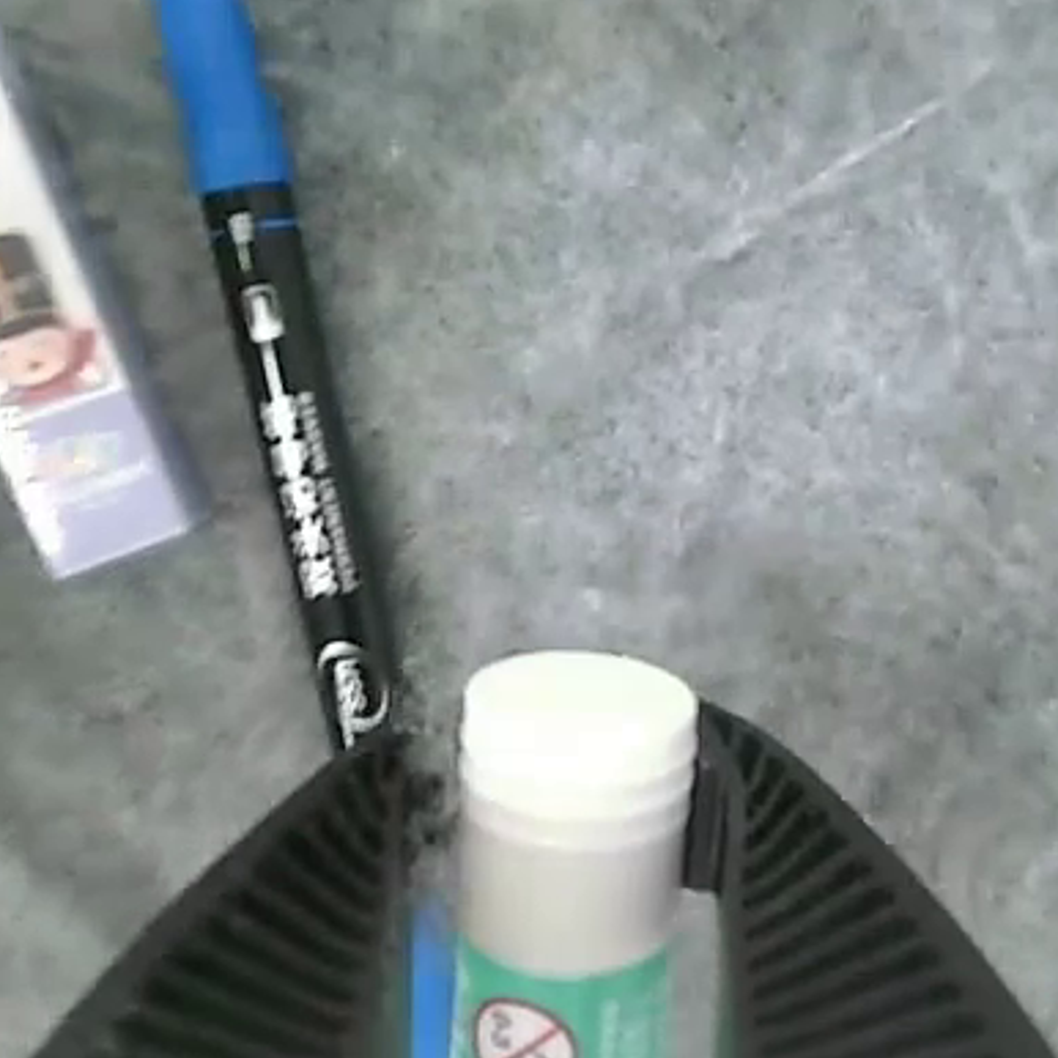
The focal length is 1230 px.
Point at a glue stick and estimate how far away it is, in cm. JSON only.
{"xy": [560, 974], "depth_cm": 11.4}
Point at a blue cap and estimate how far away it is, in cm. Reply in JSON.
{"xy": [226, 86], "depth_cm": 14.6}
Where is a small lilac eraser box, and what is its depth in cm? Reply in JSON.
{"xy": [23, 294], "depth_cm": 14.0}
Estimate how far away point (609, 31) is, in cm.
15.4
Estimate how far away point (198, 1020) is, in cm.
8.7
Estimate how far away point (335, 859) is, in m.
0.106
